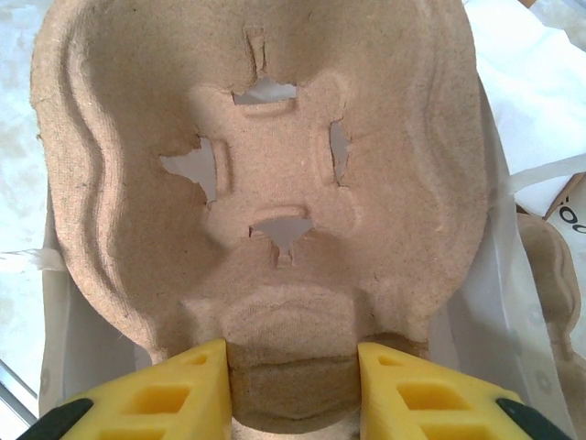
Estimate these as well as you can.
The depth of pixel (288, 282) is 9.4 centimetres.
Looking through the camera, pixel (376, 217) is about 10.6 centimetres away.
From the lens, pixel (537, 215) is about 32.2 centimetres away.
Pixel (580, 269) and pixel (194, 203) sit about 42.9 centimetres from each other.
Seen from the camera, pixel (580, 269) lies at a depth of 37.5 centimetres.
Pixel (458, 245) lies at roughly 9.1 centimetres from the camera.
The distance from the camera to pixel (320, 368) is 8.9 centimetres.
